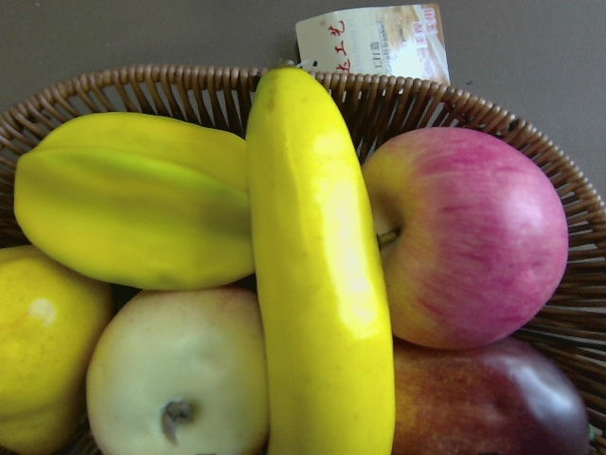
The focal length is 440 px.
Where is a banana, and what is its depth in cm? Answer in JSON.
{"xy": [320, 284], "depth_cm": 12.2}
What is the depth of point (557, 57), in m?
0.218
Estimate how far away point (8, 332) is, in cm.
14.7
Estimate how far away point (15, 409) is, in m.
0.155
